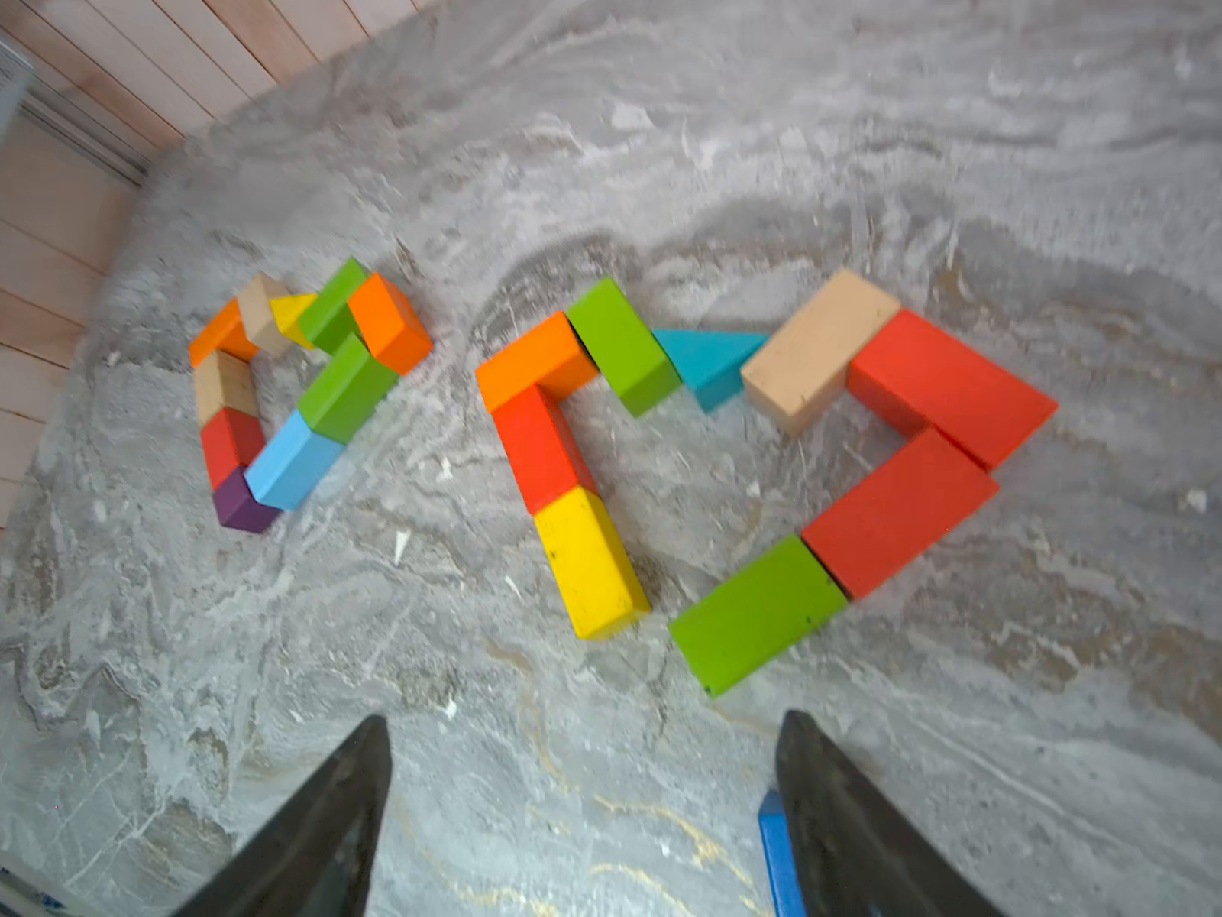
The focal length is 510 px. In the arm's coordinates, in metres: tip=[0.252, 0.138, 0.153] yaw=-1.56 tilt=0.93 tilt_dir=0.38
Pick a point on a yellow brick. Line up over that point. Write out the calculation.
Yellow brick: pixel (599, 587)
Where the gripper would land: (733, 706)
Offset right in the image ≈ -0.048 m
Offset up in the image ≈ 0.045 m
Image right, in the arm's axes = (cos(yaw), sin(yaw)) = (cos(-1.56), sin(-1.56)) = (0.011, -1.000)
Image up, in the arm's axes = (-sin(yaw), cos(yaw)) = (1.000, 0.011)
Move = offset right * image right + offset up * image up = -0.048 * (0.011, -1.000) + 0.045 * (1.000, 0.011) = (0.044, 0.048) m
New position = tip + move = (0.252, 0.138) + (0.044, 0.048) = (0.296, 0.186) m
Length of the move = sqrt(0.044^2 + 0.048^2) = 0.065 m
Lined up before moving (within 0.02 m)? 0.065 >= 0.02, so no
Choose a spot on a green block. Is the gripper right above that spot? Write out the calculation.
Green block: pixel (777, 600)
Where the gripper would land: (733, 706)
Offset right in the image ≈ 0.025 m
Offset up in the image ≈ 0.037 m
Image right, in the arm's axes = (cos(yaw), sin(yaw)) = (cos(-1.56), sin(-1.56)) = (0.011, -1.000)
Image up, in the arm's axes = (-sin(yaw), cos(yaw)) = (1.000, 0.011)
Move = offset right * image right + offset up * image up = 0.025 * (0.011, -1.000) + 0.037 * (1.000, 0.011) = (0.037, -0.025) m
New position = tip + move = (0.252, 0.138) + (0.037, -0.025) = (0.289, 0.113) m
Length of the move = sqrt(0.037^2 + (-0.025)^2) = 0.045 m
Lined up (within 0.02 m)? 0.045 >= 0.02, so no
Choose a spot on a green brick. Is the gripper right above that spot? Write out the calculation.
Green brick: pixel (344, 393)
Where the gripper would land: (733, 706)
Offset right in the image ≈ -0.225 m
Offset up in the image ≈ 0.167 m
Image right, in the arm's axes = (cos(yaw), sin(yaw)) = (cos(-1.56), sin(-1.56)) = (0.011, -1.000)
Image up, in the arm's axes = (-sin(yaw), cos(yaw)) = (1.000, 0.011)
Move = offset right * image right + offset up * image up = -0.225 * (0.011, -1.000) + 0.167 * (1.000, 0.011) = (0.165, 0.227) m
New position = tip + move = (0.252, 0.138) + (0.165, 0.227) = (0.417, 0.365) m
Length of the move = sqrt(0.165^2 + 0.227^2) = 0.281 m
Lined up (within 0.02 m)? 0.281 >= 0.02, so no
